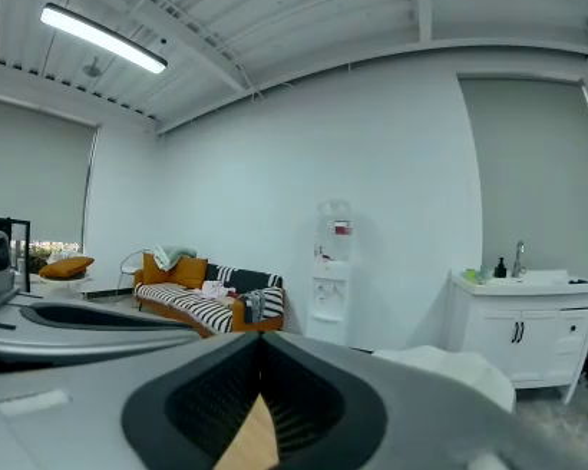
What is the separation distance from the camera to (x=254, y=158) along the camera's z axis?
219.4 centimetres

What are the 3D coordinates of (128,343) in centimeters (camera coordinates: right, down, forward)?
(-6.4, 4.5, 6.7)

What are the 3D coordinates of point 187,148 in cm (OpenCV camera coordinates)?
(-148.5, -123.2, 268.1)

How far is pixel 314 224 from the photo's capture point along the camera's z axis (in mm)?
1913

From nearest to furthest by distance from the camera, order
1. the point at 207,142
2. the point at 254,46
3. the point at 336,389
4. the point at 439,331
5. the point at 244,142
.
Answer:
the point at 336,389, the point at 439,331, the point at 254,46, the point at 244,142, the point at 207,142

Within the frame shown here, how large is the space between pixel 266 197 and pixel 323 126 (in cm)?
87.3

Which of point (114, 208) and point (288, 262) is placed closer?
point (288, 262)

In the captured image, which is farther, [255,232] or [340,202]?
[255,232]

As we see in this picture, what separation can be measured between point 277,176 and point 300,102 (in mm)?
812

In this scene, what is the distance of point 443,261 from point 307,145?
1507 millimetres

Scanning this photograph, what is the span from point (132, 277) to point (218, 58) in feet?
10.12

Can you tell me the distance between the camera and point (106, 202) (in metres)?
2.33

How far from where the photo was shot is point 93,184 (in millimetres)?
2157

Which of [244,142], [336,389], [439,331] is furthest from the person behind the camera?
[244,142]

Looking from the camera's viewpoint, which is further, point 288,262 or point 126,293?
point 126,293

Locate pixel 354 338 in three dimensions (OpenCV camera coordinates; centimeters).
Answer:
(52.6, 87.2, 173.3)

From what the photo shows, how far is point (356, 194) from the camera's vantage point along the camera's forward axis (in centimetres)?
177.5

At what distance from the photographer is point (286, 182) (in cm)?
203.8

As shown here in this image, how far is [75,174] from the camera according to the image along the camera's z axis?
6.566 ft

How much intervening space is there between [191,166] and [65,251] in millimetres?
2141

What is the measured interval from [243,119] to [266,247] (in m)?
1.51

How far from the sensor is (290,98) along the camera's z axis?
2034 millimetres

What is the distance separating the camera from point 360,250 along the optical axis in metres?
1.75
